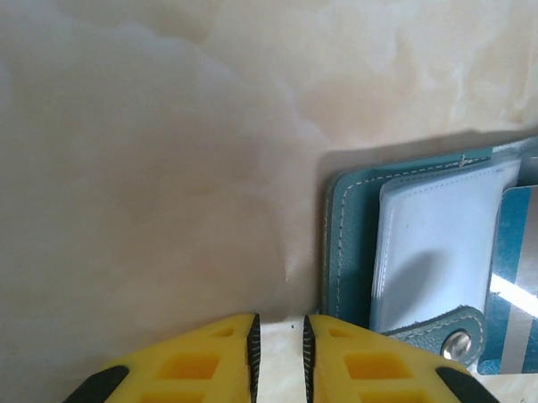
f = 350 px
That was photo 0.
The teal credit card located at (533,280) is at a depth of 124 millimetres.
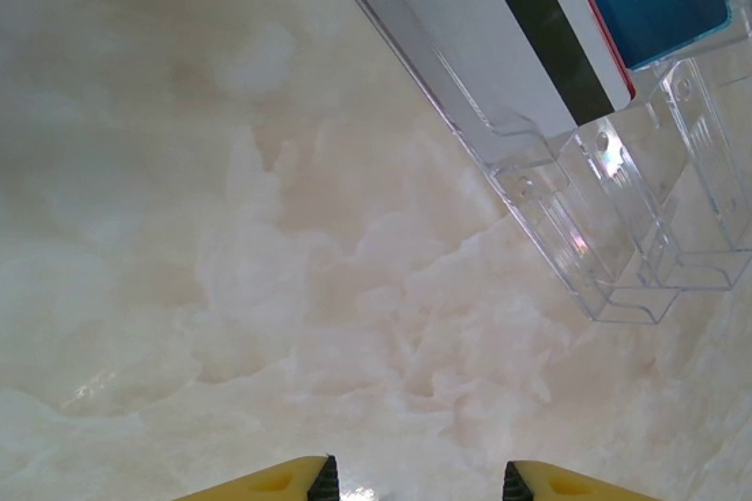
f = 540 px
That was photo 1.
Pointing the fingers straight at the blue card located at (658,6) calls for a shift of 68 millimetres to the right and 78 millimetres up.
